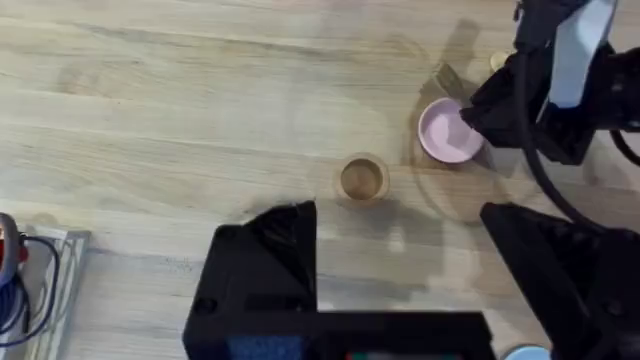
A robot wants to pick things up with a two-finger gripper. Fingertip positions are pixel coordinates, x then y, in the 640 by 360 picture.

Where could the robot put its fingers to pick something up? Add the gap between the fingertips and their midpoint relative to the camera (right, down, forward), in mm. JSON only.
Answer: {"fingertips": [[440, 100], [451, 64]], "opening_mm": 49, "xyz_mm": [156, -123, 442]}

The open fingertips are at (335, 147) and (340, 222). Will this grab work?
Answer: Yes

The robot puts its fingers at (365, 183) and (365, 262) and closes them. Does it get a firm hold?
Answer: No

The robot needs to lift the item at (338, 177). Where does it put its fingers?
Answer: [[332, 159], [384, 206]]

